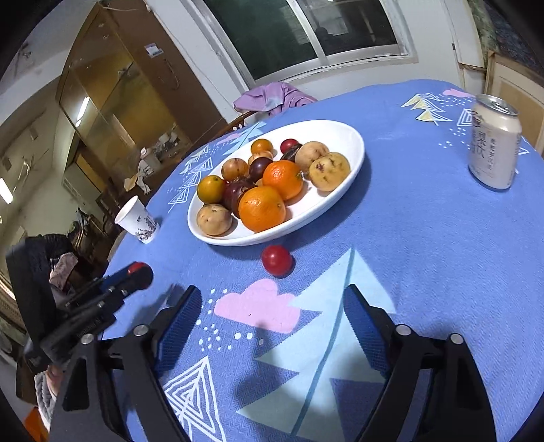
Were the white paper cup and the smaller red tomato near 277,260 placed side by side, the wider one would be the white paper cup.
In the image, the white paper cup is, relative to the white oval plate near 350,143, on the left.
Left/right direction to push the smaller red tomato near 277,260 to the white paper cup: left.
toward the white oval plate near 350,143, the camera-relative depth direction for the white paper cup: closer
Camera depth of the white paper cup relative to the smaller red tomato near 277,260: farther.
